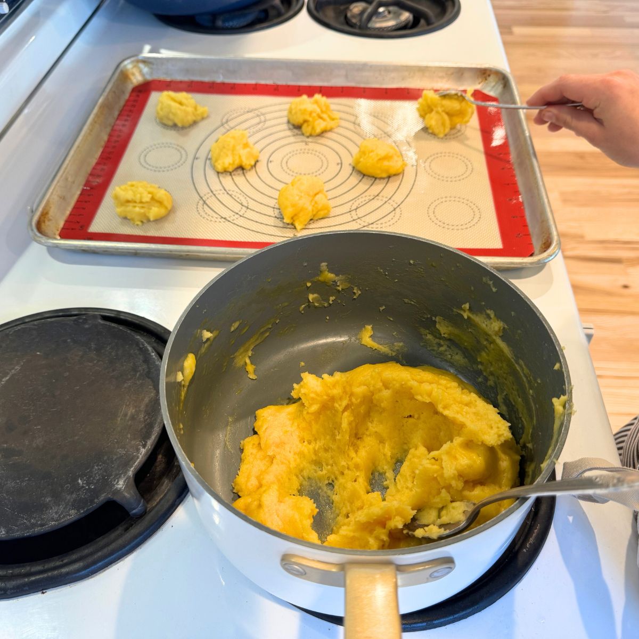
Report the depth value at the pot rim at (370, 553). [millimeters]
~330 mm.
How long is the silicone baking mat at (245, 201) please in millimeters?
~376 mm.
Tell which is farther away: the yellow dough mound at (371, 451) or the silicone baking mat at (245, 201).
The silicone baking mat.
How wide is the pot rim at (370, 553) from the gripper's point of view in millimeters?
~207 mm.
